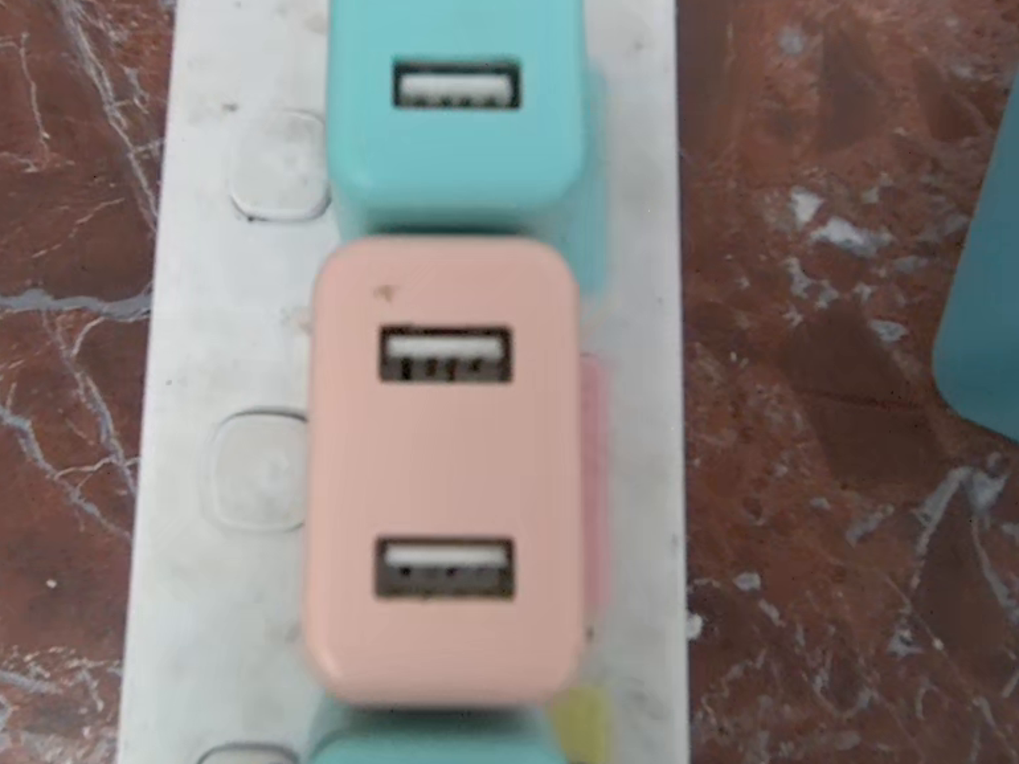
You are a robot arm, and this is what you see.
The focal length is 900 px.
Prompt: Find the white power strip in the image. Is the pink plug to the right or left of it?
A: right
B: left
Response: A: right

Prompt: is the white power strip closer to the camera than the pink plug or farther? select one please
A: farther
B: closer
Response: A: farther

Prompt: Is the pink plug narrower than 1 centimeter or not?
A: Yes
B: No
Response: B: No

